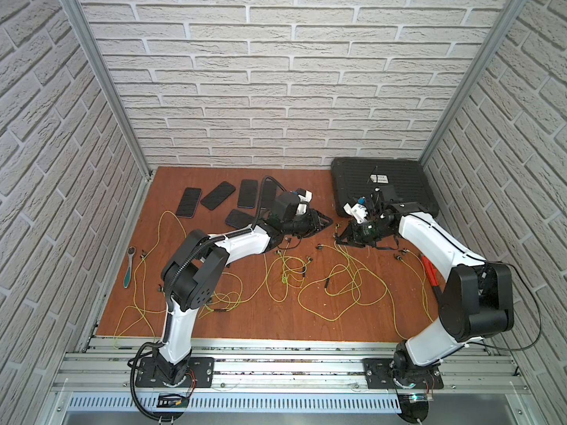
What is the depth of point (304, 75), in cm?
93.6
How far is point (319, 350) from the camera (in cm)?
82.0
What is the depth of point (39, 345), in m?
0.690
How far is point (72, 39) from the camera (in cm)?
79.8
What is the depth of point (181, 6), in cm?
78.2
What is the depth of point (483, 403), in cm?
72.3
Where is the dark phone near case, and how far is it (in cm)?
(268, 188), 118.6 cm
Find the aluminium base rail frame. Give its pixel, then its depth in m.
(260, 383), 0.748 m
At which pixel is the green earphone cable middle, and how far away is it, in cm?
(286, 270), 93.0 cm
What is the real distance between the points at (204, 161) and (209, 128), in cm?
17.4
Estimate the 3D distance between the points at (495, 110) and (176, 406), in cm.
121.5
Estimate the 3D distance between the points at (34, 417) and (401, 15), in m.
1.411
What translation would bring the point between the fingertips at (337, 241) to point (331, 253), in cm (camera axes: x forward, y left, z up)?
11.3, -0.9, -5.7
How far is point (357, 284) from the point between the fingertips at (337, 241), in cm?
16.9
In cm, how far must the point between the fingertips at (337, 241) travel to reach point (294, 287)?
20.1
